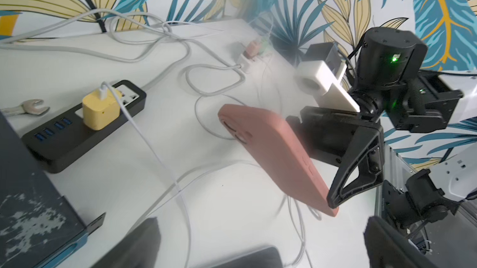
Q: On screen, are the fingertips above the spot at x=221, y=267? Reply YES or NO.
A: YES
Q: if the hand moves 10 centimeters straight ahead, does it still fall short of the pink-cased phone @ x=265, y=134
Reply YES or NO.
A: NO
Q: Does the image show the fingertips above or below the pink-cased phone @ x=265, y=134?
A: below
